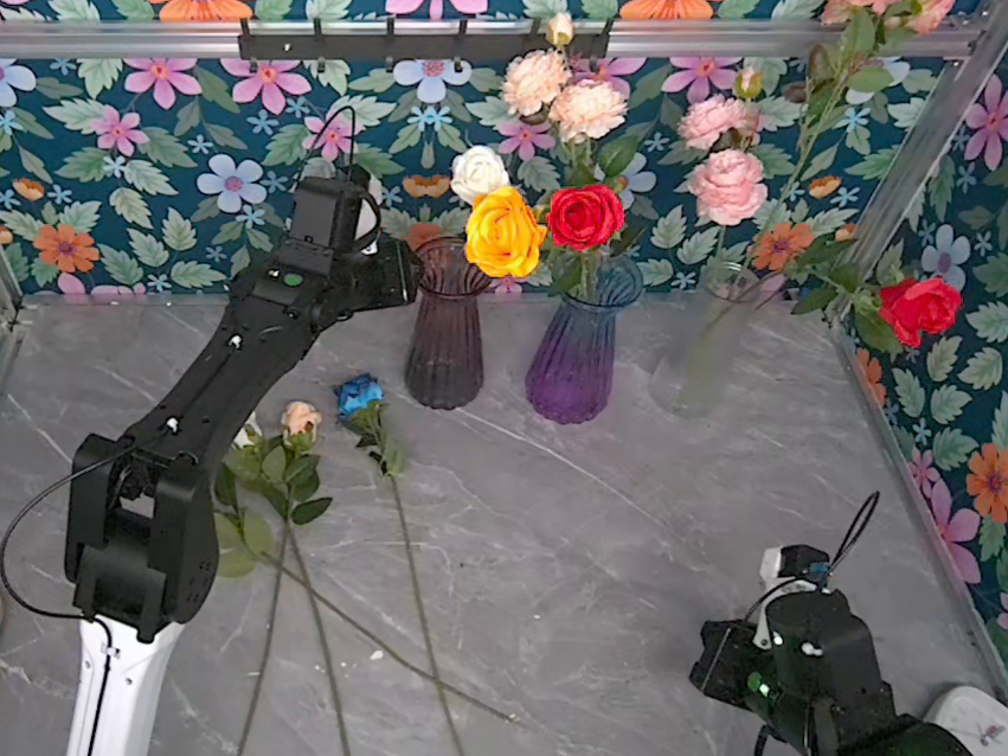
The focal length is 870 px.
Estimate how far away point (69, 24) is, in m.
0.94
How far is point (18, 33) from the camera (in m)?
0.95
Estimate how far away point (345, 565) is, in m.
0.97
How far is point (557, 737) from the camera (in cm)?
85.3
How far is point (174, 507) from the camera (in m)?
0.57
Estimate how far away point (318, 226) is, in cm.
75.7
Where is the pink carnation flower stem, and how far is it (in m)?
(729, 177), 0.874 m
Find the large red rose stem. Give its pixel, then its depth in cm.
(586, 218), 69.4 cm
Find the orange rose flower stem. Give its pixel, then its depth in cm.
(505, 236), 70.0 cm
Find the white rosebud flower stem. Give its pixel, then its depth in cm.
(476, 170), 74.5 cm
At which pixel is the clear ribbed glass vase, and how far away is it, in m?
(712, 348), 1.027 m
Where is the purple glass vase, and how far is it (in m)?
(572, 370), 1.020 m
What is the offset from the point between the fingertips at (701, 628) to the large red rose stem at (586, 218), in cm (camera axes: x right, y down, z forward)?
-14.1, -36.6, -13.2
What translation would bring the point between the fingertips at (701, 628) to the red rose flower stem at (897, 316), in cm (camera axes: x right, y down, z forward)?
12.0, -28.9, -11.1
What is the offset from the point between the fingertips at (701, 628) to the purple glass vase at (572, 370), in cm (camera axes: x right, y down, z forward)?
-8.0, -24.8, 19.4
